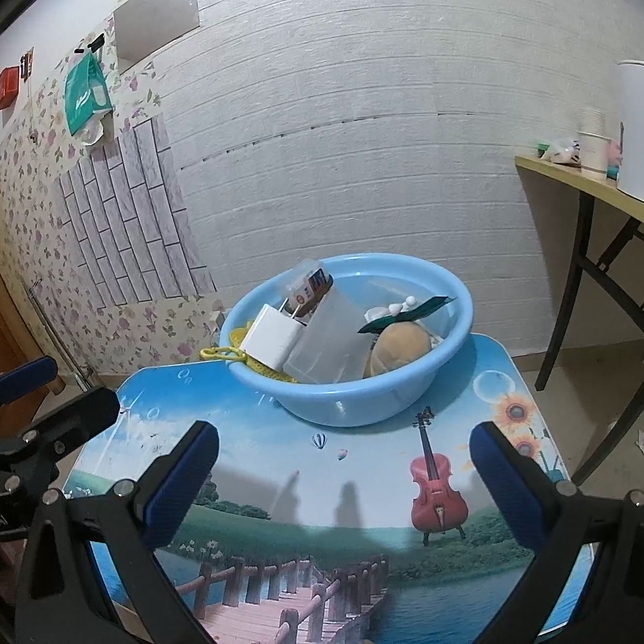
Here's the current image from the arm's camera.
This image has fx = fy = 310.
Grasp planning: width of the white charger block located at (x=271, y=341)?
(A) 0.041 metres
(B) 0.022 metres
A
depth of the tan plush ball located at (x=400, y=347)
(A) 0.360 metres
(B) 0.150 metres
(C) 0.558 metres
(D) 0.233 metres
D
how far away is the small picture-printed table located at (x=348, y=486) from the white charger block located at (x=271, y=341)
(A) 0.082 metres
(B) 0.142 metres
B
